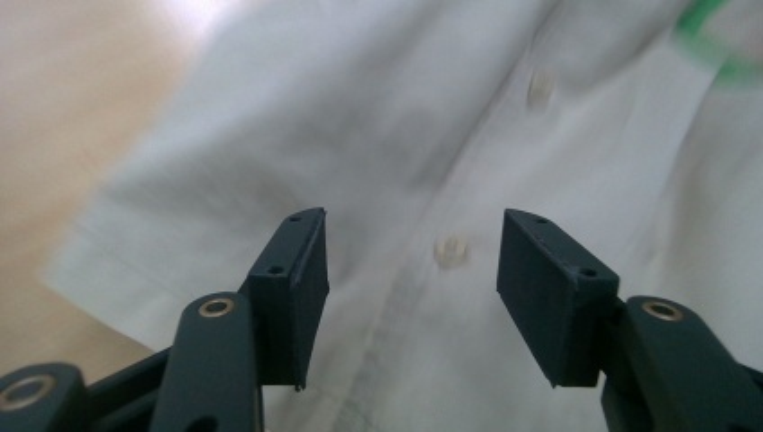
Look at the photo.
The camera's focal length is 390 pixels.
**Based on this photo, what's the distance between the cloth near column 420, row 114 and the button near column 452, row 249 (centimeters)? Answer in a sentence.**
The actual distance between the cloth near column 420, row 114 and the button near column 452, row 249 is close to 6.4 centimeters.

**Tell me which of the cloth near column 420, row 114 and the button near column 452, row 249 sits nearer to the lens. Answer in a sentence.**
Of the cloth near column 420, row 114 and the button near column 452, row 249, nearest the camera position is the button.

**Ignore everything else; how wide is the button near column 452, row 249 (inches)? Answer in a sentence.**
The button near column 452, row 249 has a width of 0.5 inches.

